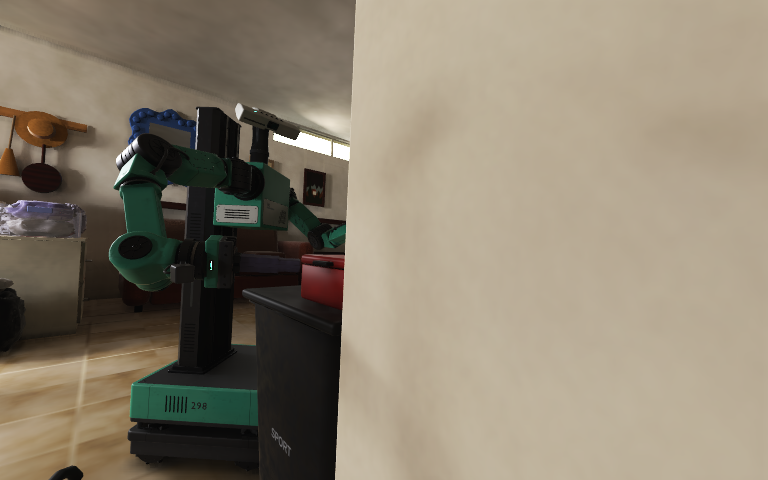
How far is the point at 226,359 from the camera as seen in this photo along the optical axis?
3.654 ft

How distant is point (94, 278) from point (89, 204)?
2.532 ft

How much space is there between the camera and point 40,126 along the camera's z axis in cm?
280.5

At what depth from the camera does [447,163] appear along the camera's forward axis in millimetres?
280

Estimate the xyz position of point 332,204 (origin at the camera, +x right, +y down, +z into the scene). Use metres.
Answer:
(-0.879, -0.606, 5.155)

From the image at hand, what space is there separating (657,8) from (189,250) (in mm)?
570

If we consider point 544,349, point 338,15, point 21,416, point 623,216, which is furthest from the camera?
point 338,15

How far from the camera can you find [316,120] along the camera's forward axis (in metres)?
4.541

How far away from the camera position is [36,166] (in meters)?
2.837

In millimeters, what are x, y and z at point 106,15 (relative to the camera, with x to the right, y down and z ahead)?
(-2338, -1892, 2546)

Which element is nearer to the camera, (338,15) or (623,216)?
(623,216)

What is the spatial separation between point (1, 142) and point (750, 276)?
4558 mm

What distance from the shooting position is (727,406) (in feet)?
0.493

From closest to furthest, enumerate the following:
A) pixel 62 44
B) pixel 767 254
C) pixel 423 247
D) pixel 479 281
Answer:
pixel 767 254
pixel 479 281
pixel 423 247
pixel 62 44

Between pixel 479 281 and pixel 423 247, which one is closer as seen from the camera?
pixel 479 281

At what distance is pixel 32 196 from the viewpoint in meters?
2.865

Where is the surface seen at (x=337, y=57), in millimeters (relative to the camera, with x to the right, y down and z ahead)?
(-460, -1806, 2989)

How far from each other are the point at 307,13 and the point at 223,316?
248.8cm

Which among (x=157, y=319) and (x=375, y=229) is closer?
(x=375, y=229)

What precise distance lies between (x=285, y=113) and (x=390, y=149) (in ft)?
15.028

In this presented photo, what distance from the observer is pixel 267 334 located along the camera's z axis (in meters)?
0.637

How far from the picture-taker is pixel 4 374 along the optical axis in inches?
56.58

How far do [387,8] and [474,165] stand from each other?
0.776 feet
